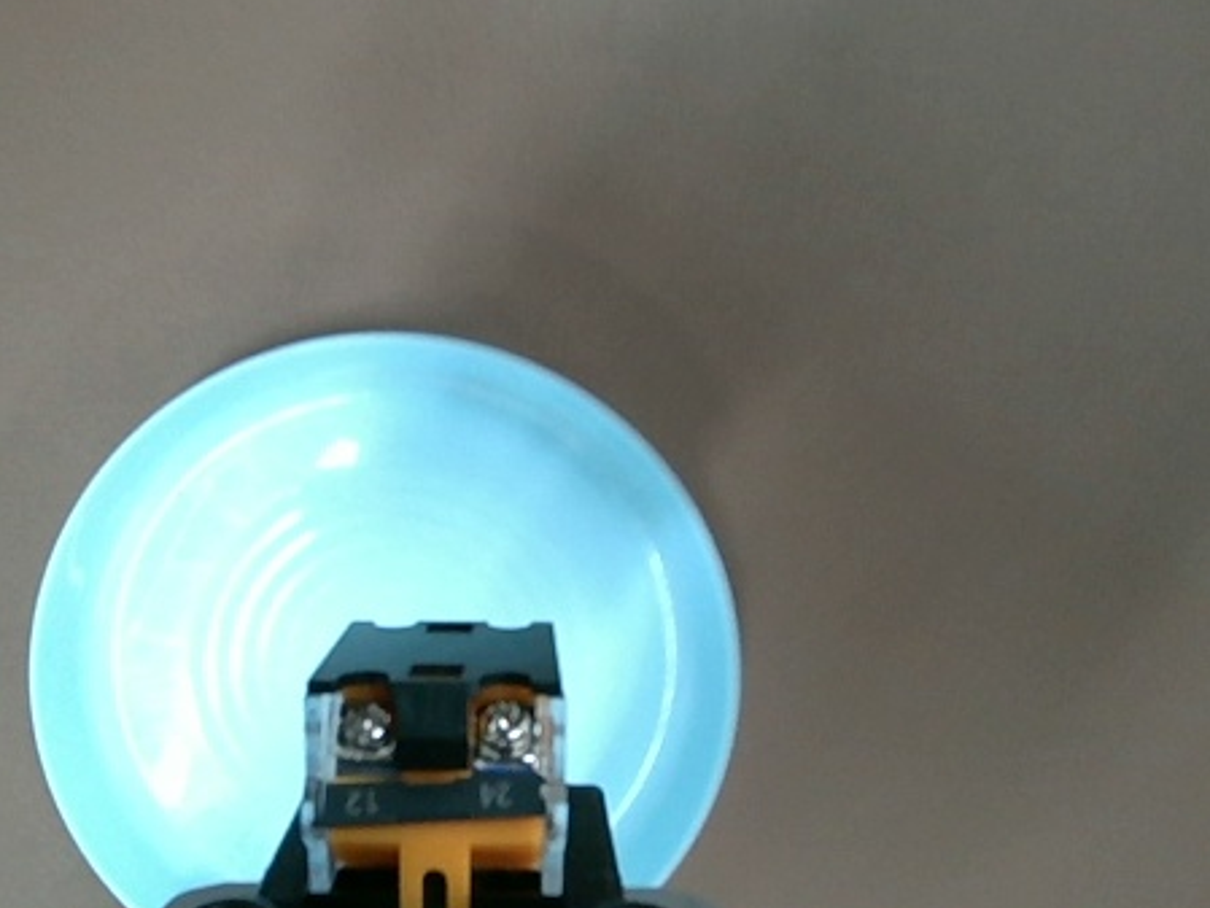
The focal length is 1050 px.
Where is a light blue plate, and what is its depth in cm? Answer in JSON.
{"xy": [397, 480], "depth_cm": 27.7}
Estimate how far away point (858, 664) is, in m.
0.30
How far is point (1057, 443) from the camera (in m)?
0.29
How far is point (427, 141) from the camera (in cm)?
27.2
